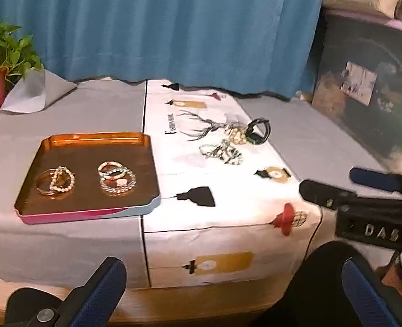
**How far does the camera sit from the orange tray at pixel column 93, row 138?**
Around 55.2 centimeters

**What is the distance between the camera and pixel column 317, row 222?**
Around 44.2 centimeters

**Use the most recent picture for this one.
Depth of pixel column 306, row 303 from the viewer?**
Around 36.7 centimeters

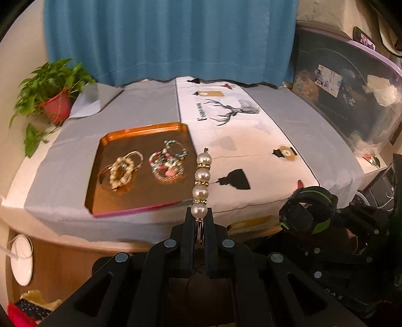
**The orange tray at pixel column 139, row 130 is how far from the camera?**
Around 42.2 centimeters

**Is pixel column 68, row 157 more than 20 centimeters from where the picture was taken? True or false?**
True

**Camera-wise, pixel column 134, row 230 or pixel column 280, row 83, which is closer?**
Pixel column 134, row 230

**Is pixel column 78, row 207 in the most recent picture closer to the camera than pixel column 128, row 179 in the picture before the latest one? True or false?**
True

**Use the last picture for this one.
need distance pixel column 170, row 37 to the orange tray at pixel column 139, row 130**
Around 48.9 centimeters

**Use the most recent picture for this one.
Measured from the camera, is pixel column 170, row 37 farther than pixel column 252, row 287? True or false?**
True

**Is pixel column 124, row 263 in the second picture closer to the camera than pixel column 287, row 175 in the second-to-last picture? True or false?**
True

